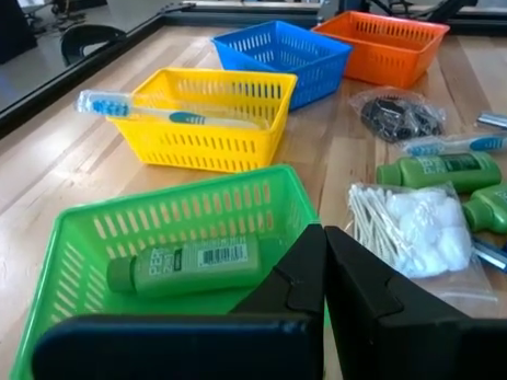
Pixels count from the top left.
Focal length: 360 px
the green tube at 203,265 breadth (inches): 1.2
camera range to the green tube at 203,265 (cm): 22.3
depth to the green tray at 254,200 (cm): 25.4
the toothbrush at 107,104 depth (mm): 296
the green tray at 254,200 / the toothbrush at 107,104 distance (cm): 15.6
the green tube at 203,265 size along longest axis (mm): 98
